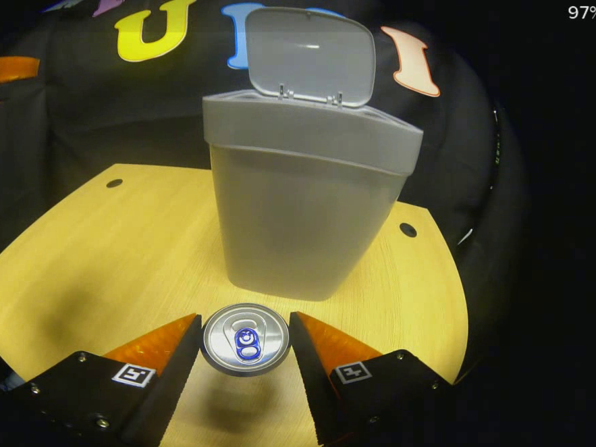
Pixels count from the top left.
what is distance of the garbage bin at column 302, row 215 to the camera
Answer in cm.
18.9 centimeters

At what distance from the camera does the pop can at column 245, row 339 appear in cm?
11.0 centimeters

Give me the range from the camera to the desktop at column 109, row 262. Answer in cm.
25.8 centimeters

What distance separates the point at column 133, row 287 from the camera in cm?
24.2 centimeters

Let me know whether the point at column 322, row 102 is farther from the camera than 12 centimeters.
yep

